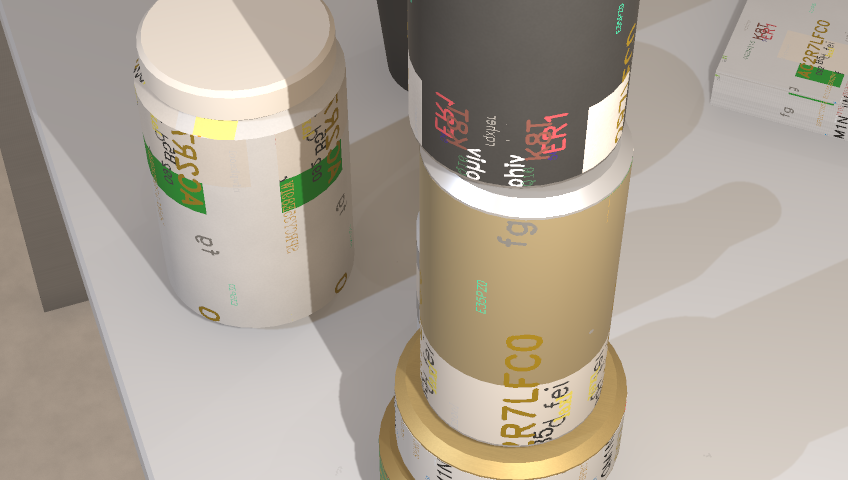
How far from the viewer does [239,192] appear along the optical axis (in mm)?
614

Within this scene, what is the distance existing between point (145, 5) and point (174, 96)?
0.259 meters

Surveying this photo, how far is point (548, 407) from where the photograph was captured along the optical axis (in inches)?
21.00

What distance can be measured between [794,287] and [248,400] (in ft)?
0.803

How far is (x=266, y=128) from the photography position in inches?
23.44

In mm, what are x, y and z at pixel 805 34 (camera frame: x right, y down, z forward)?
(190, -102, 785)

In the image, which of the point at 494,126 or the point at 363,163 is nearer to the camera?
the point at 494,126

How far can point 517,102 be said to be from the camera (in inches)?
17.20

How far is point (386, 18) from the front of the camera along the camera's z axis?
0.759 meters

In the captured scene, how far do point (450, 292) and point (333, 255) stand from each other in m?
0.171

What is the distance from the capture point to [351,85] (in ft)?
2.593

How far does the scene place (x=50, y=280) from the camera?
5.964ft

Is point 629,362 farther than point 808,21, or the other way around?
point 808,21

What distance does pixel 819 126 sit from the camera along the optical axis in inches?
30.04

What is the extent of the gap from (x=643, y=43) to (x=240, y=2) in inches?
10.56

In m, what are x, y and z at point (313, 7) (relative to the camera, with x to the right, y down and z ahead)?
(-0.043, -0.091, 0.617)

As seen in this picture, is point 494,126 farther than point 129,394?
No
